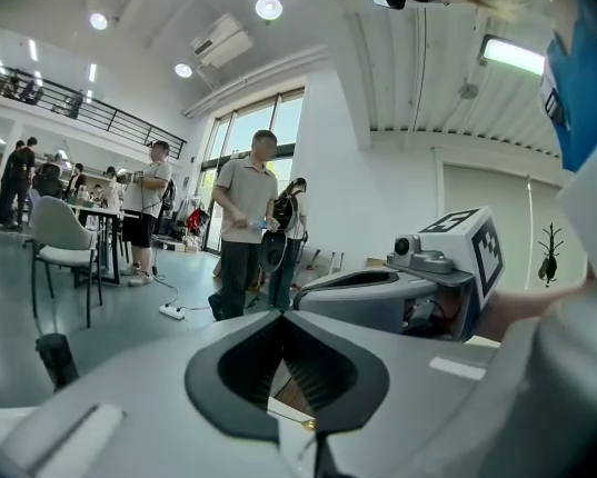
**Question:** How far does pixel (189,123) lie from the point of view of this shot (m)? Return JSON.
**Answer:** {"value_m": 4.67}

**Question:** how far apart pixel (197,275) and pixel (188,205)
Measure in m. Return JSON.
**Answer:** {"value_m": 2.53}

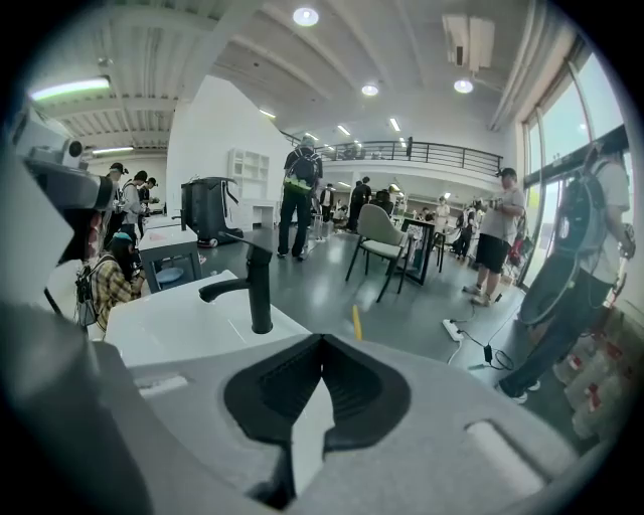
**Question:** How far does pixel (195,330) lie from the point of view of this shot (m)? Return JSON.
**Answer:** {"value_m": 0.26}

**Question:** how far apart pixel (418,354) and pixel (195,330)
Measure in m. Return JSON.
**Answer:** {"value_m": 1.11}

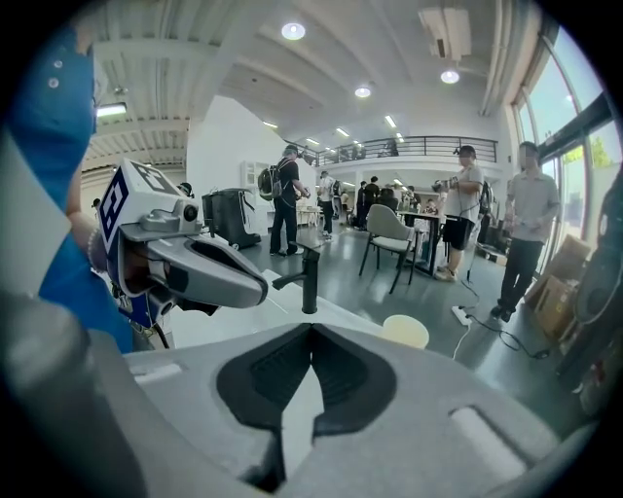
**Question:** How far does pixel (389,265) lie from the point of view of this shot (m)? Return JSON.
**Answer:** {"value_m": 1.95}

**Question:** how far apart pixel (436,220) and pixel (201,180)
Measure in m. Return JSON.
**Answer:** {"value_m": 3.88}

